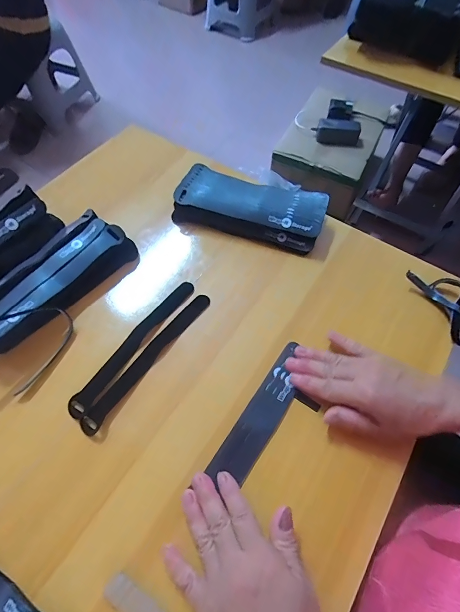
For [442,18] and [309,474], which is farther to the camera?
[442,18]

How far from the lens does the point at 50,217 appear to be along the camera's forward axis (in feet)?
1.383

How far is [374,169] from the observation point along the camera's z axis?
4.473 feet

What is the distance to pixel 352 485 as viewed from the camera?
330 millimetres

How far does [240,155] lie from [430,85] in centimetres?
113.5

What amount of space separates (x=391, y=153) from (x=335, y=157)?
0.198m

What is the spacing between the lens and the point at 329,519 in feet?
1.049

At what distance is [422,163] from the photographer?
3.833 feet

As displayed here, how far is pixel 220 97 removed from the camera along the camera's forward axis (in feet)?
5.715

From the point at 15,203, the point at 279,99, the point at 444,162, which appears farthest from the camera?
the point at 279,99

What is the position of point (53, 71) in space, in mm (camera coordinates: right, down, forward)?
(-779, -1040, 1473)

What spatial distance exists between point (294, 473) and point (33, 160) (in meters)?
1.529

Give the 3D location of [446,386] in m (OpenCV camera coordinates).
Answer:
(0.201, 0.075, 0.310)

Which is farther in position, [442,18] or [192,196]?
[442,18]

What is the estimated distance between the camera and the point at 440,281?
0.418 meters

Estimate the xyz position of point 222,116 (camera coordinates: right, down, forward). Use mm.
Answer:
(-40, -985, 1730)

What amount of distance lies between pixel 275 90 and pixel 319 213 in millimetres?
1485

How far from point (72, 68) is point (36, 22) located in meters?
0.296

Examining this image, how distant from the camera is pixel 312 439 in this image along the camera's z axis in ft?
1.154

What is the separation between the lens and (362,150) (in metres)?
1.018

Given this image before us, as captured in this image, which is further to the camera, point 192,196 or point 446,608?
point 192,196

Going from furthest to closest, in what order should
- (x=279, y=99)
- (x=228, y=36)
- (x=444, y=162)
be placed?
(x=228, y=36)
(x=279, y=99)
(x=444, y=162)

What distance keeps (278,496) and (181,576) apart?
11.4 cm
